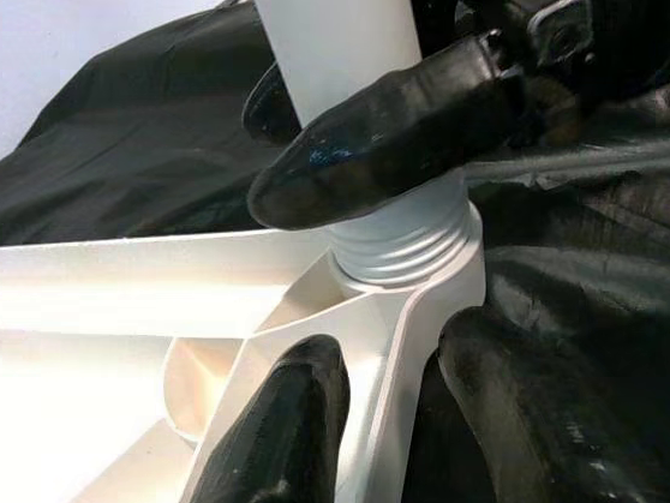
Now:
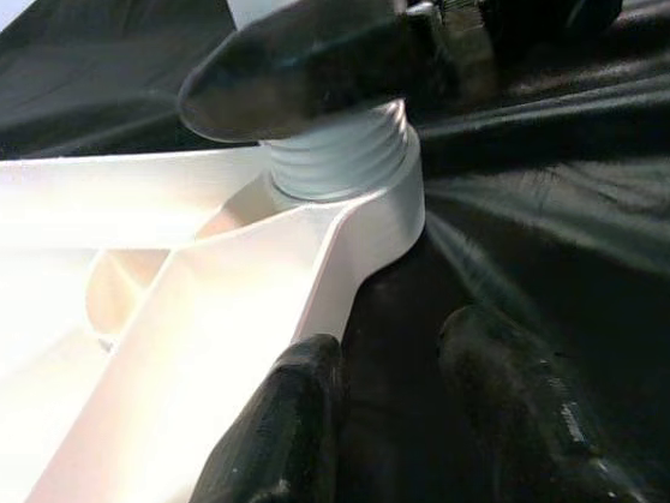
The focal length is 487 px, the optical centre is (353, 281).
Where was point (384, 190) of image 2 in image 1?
[450, 273]
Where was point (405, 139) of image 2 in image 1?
[468, 219]
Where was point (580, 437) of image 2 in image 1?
on the gripper
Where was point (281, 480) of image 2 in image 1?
on the gripper
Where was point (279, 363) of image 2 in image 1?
on the gripper
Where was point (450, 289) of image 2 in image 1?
hidden
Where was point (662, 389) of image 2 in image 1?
out of view
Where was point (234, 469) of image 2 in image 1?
on the gripper
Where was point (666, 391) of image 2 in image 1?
out of view
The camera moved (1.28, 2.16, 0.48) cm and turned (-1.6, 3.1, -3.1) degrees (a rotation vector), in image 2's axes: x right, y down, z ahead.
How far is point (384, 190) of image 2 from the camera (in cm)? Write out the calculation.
Same point in image 1: (450, 273)
Lens distortion: small
Corrected for the turn = (450, 273) rotated by (1.6, -3.1, 3.1) degrees = (424, 264)
Disparity in y = 264 - 190 = 74 px
Pixels from centre = 264 - 281 = -17 px
Depth = (focal length * move down - pixels from centre * move ahead) / disparity = (487 * 2.16 - (-17) * 0.48) / 74 = (1051.92 - (-8.16)) / 74 = 1060.08 / 74 = 14.3 cm
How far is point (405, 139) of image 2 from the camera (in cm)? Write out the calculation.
Same point in image 1: (468, 219)
Lens distortion: small
Corrected for the turn = (468, 219) rotated by (1.6, -3.1, 3.1) degrees = (444, 211)
Disparity in y = 211 - 139 = 72 px
Pixels from centre = 211 - 281 = -70 px
Depth = (focal length * move down - pixels from centre * move ahead) / disparity = (487 * 2.16 - (-70) * 0.48) / 72 = (1051.92 - (-33.6)) / 72 = 1085.52 / 72 = 15.1 cm
